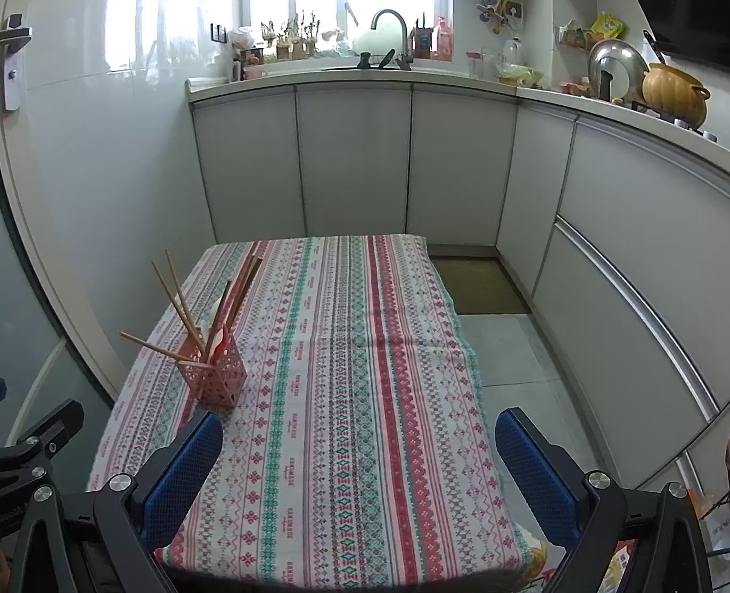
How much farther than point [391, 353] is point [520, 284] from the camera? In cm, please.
Around 61.3 centimetres, I think.

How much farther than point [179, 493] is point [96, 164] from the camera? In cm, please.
Around 46.8 centimetres, I think.

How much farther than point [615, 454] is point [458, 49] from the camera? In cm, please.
Around 74.0 centimetres, I think.

